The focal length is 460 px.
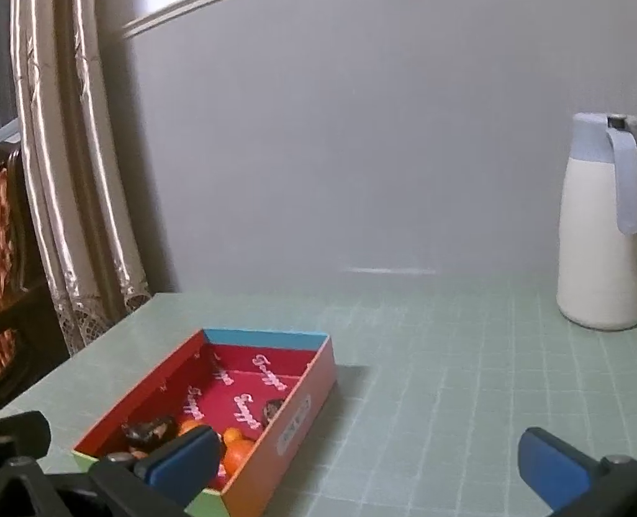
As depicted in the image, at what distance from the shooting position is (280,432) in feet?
1.171

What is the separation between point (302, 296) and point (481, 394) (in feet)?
1.254

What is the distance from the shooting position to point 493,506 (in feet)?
0.938

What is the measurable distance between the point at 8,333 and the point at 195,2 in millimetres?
790

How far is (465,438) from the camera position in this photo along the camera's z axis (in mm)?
366

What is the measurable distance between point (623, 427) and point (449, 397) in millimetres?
177

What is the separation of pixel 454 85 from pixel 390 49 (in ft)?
0.353

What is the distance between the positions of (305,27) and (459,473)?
64.9 cm

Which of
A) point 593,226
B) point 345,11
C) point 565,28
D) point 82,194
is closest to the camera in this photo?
point 593,226

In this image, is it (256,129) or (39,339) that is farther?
(39,339)

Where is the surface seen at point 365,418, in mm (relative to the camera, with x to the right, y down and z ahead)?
(43, 152, 421)

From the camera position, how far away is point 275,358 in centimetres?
50.9

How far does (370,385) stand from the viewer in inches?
18.75

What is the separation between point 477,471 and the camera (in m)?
0.326

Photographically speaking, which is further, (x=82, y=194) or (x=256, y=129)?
(x=82, y=194)

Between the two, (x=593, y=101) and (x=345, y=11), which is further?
(x=345, y=11)

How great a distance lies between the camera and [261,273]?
829 millimetres

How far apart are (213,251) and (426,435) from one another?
58.6cm

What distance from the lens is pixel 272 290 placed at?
32.63 inches

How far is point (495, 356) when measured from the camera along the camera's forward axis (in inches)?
19.16

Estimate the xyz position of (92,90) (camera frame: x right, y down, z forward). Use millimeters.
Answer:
(-432, -329, 769)

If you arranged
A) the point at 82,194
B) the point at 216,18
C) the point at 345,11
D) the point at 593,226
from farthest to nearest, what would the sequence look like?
the point at 82,194 → the point at 216,18 → the point at 345,11 → the point at 593,226

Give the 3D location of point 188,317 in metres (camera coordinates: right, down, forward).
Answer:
(-0.213, 0.092, 0.729)
